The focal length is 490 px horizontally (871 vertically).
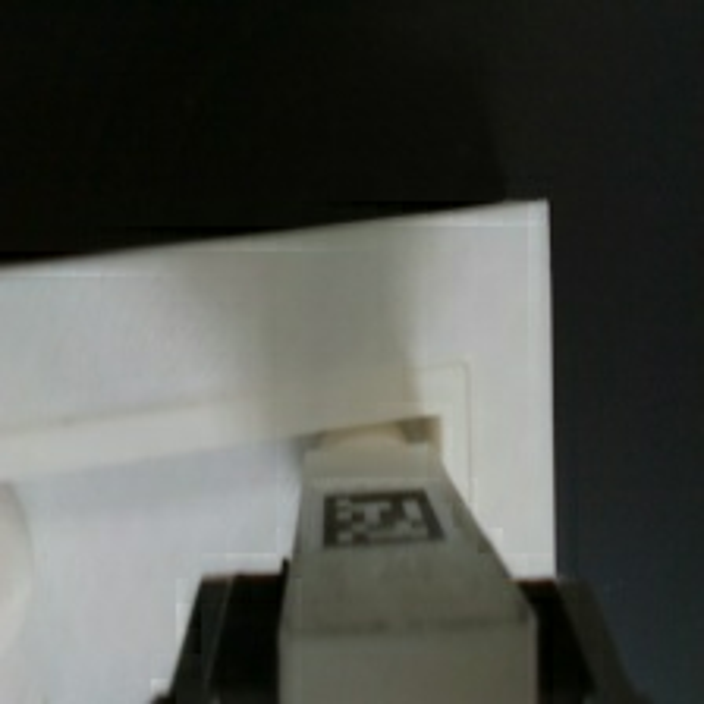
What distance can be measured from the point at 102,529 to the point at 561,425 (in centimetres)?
13.6

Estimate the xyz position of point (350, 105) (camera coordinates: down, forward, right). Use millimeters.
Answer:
(-38, 138, -2)

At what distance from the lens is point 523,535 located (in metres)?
0.120

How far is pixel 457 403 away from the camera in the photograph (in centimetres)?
11.7

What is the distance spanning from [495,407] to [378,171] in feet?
0.164

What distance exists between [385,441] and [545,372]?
39mm

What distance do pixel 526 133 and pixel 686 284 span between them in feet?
0.181

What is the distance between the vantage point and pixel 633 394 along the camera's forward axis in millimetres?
149

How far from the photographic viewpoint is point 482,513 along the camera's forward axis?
12.0 centimetres

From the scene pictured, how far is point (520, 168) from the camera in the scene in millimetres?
141

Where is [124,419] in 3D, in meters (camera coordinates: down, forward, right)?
(0.010, 0.115, -0.054)

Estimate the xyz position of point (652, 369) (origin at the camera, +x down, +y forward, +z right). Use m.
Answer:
(0.004, 0.149, 0.088)

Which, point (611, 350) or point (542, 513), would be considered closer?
point (542, 513)

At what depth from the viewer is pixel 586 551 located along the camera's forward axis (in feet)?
0.502

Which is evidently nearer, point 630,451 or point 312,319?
point 312,319

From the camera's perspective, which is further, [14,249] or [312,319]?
[14,249]

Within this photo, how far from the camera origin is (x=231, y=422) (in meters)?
0.116

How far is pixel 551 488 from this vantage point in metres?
0.119

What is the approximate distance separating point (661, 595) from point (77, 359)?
0.170m

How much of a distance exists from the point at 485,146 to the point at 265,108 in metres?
0.062

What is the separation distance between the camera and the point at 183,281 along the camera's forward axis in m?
0.112
